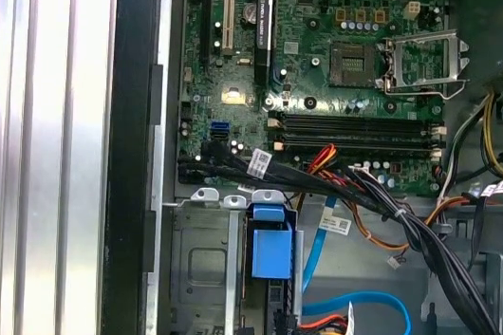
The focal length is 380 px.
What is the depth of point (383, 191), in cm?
29.0
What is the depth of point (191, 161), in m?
0.31
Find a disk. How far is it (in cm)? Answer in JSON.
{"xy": [270, 248], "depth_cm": 20.5}
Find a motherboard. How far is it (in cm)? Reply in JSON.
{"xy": [329, 74], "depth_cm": 35.0}
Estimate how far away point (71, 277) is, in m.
0.36
